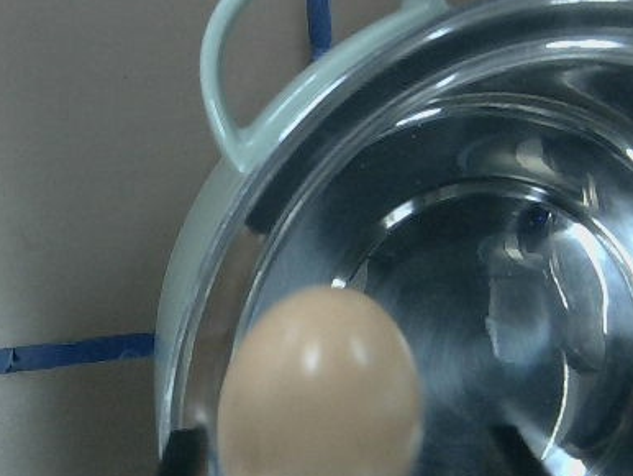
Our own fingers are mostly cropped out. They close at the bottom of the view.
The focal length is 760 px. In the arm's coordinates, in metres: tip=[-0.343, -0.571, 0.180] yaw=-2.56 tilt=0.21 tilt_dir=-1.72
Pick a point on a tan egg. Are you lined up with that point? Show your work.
Tan egg: at (320, 394)
Where the gripper would land: (303, 414)
Error right in the image ≈ 0.006 m
Error up in the image ≈ 0.005 m
Image right, in the arm's axes = (cos(yaw), sin(yaw)) = (cos(-2.56), sin(-2.56)) = (-0.836, -0.549)
Image up, in the arm's axes = (-sin(yaw), cos(yaw)) = (0.549, -0.836)
Move = error right * image right + error up * image up = 0.006 * (-0.836, -0.549) + 0.005 * (0.549, -0.836) = (-0.002, -0.007) m
Target = tip + move = (-0.343, -0.571) + (-0.002, -0.007) = (-0.345, -0.578) m
Distance to move = sqrt((-0.002)^2 + (-0.007)^2) = 0.007 m
Lined up (within 0.02 m)? 0.007 < 0.02, so yes
